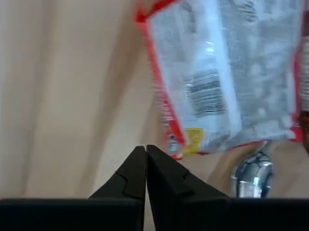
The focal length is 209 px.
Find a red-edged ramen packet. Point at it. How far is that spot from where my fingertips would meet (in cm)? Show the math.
Where the fingertips would meet: pixel (145, 153), depth: about 11.0 cm
Red-edged ramen packet: pixel (226, 73), depth: about 13.0 cm
Forward = object depth - fingertip depth = 13.0 - 11.0 = 2.0 cm
Right of the fingertips: about 5.3 cm
Down from the fingertips: about -4.7 cm
Total distance = sqrt(forward^2 + right^2 + down^2) = sqrt(2.0^2 + 5.3^2 + (-4.7)^2) = 7.4 cm
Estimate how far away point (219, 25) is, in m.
0.12
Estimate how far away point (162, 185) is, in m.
0.07
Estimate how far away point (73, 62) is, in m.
0.18
